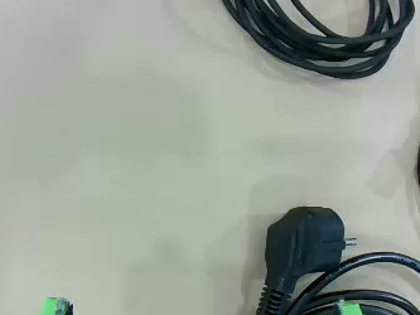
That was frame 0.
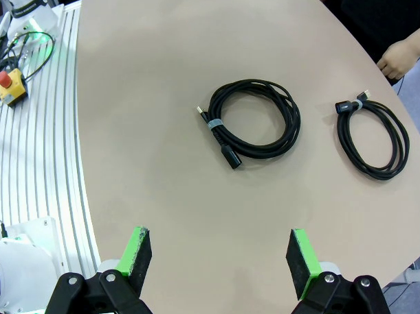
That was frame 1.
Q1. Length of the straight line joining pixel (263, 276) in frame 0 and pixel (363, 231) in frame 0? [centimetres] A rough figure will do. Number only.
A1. 7

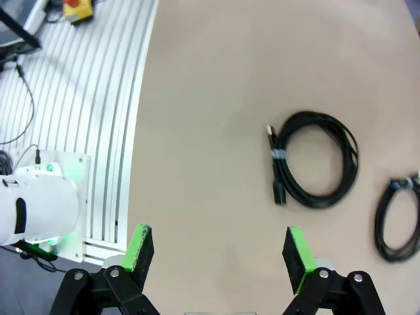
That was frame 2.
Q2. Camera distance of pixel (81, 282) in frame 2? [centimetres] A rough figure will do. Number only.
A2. 8

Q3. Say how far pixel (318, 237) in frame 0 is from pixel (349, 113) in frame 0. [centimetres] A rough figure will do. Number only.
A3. 10

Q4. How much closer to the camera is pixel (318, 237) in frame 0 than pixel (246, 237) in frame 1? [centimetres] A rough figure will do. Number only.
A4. 7

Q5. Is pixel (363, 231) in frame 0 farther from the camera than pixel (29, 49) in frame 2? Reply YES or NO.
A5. NO.

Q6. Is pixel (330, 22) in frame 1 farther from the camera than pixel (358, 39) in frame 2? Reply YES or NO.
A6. YES.

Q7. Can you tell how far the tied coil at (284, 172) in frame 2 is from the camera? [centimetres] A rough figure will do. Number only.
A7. 30

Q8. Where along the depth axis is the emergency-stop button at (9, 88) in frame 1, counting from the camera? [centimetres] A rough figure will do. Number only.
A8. 50

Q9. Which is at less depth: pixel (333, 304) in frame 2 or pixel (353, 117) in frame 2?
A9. pixel (333, 304) in frame 2

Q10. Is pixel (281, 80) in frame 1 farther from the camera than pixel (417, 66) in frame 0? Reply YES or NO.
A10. YES.

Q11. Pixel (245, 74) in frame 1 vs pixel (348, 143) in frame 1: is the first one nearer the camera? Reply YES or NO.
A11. NO.

